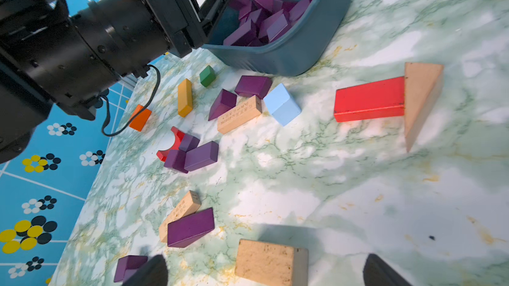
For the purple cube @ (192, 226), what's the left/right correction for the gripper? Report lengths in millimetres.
left by 88
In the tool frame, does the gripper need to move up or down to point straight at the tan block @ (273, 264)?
down
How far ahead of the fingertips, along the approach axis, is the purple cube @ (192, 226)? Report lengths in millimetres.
129
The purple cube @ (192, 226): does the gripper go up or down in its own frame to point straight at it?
down
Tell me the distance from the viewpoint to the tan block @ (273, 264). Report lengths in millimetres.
164
